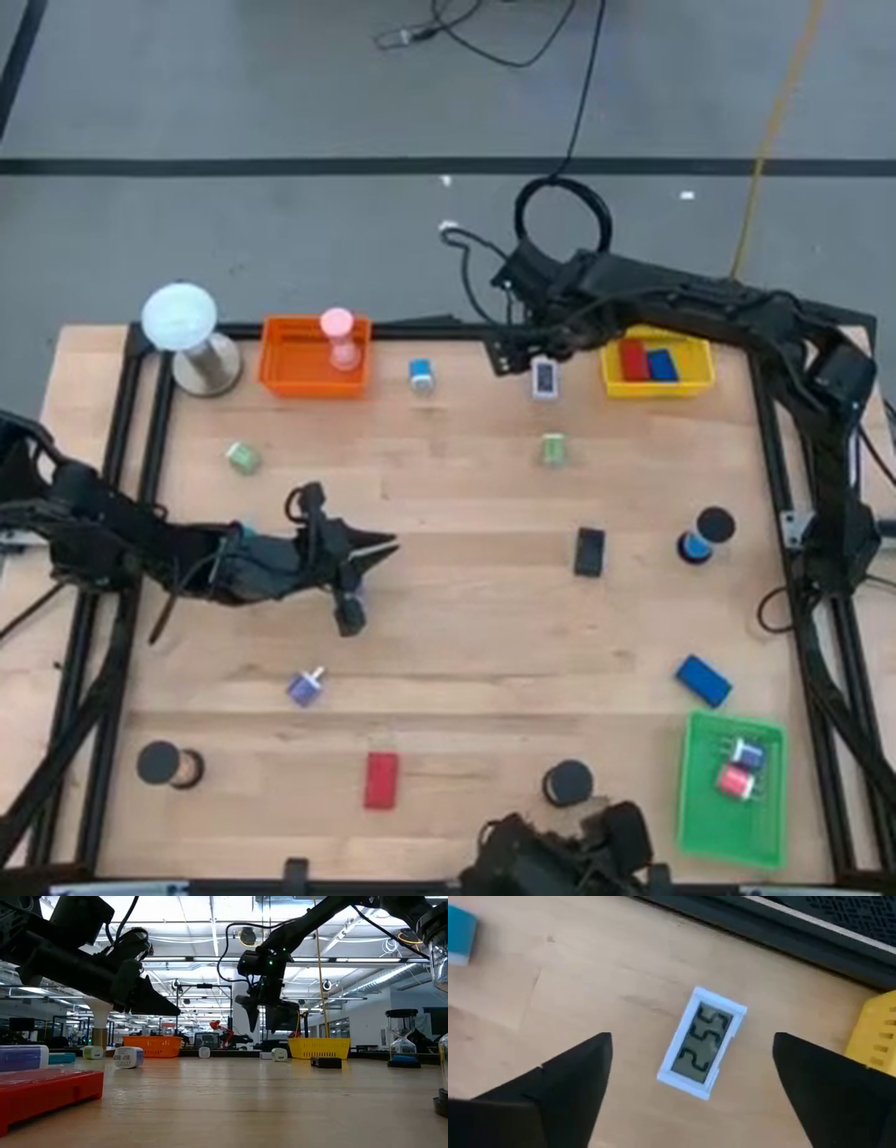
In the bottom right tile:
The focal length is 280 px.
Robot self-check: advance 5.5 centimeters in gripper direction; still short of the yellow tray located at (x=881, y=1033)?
No.
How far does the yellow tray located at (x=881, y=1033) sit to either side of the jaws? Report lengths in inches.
Right: 4 inches.
